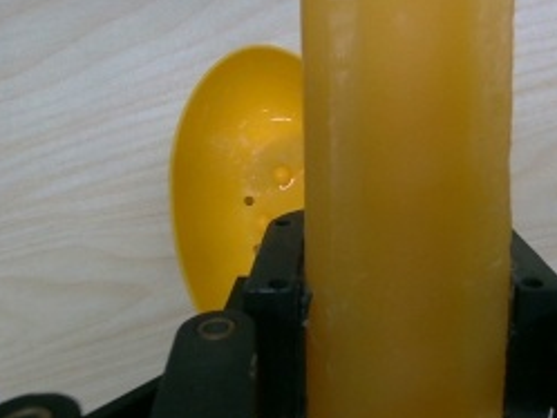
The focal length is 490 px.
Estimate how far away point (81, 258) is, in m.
0.22
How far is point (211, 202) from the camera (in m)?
0.19
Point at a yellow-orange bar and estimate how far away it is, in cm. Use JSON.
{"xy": [406, 5], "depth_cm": 6.5}
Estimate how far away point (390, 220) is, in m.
0.07
